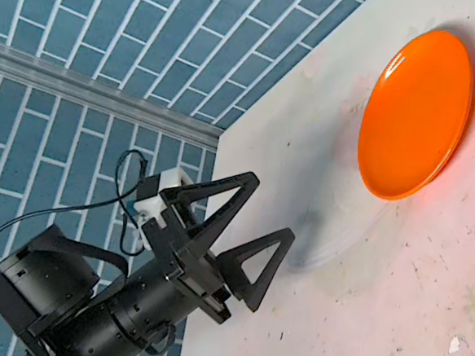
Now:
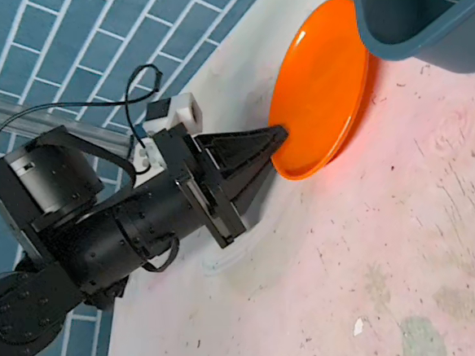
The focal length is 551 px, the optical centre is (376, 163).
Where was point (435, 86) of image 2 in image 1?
out of view
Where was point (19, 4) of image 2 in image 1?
out of view
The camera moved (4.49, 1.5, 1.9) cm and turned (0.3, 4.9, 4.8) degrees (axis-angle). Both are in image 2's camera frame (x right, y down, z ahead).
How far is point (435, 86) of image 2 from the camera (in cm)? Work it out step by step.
In image 1: out of view, so can't triangulate
Depth by eye: about 37.8 cm
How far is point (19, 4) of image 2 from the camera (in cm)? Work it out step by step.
In image 1: out of view, so can't triangulate
Depth by eye: about 68.7 cm
